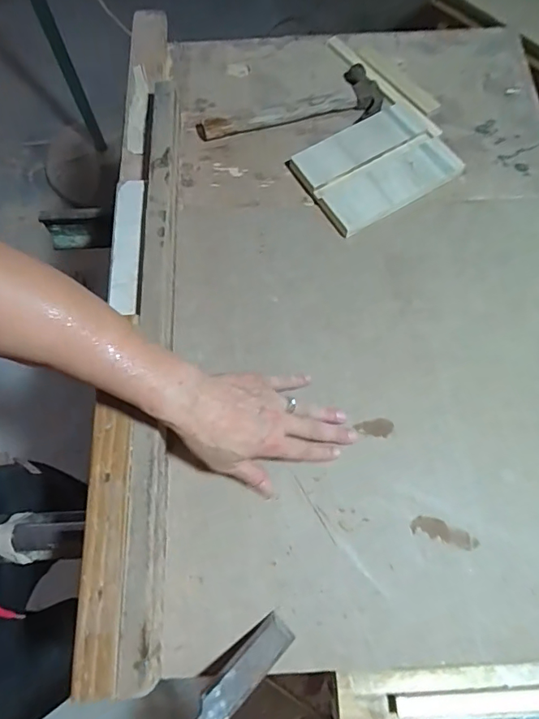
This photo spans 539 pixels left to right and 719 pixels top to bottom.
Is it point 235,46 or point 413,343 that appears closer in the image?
point 413,343

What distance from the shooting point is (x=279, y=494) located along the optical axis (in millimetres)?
501

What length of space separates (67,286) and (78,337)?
4.8cm

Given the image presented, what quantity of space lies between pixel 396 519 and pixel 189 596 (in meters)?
0.223

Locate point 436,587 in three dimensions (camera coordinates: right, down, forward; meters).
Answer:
(0.166, 0.227, 0.467)

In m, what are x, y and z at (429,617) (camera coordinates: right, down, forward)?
(0.155, 0.251, 0.458)

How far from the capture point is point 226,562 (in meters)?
0.477

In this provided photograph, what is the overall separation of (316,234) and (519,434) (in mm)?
341

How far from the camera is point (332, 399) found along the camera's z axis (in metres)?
0.536

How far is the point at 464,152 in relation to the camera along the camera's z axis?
2.213ft

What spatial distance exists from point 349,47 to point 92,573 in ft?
2.673

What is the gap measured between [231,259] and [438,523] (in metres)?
0.393

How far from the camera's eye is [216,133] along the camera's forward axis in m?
0.678

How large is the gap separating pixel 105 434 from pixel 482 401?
0.408m

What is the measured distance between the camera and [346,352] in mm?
558

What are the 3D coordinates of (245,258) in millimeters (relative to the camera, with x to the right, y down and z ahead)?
(-31, -131, 608)

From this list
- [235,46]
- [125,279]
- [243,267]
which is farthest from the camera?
[235,46]

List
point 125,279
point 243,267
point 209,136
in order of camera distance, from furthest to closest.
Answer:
point 209,136 → point 243,267 → point 125,279

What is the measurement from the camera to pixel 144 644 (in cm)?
40.0

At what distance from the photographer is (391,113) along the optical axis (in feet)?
2.227

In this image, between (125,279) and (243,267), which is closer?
(125,279)

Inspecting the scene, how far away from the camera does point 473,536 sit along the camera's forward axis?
19.13 inches

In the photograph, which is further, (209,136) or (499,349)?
(209,136)
